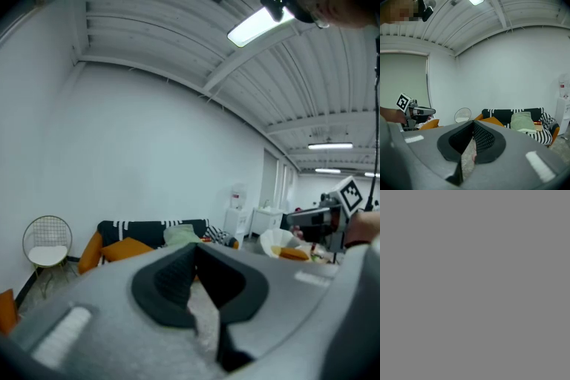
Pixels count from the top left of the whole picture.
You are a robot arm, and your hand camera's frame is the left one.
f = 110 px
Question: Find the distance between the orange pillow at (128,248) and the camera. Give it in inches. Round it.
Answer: about 40 inches

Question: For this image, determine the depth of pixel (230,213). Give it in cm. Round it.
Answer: about 218 centimeters

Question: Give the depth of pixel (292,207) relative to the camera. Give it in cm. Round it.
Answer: about 484 centimeters

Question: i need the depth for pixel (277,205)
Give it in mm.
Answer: about 3890 millimeters

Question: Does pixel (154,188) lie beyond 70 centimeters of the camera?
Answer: yes

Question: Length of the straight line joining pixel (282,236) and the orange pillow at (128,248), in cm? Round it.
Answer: about 304 centimeters

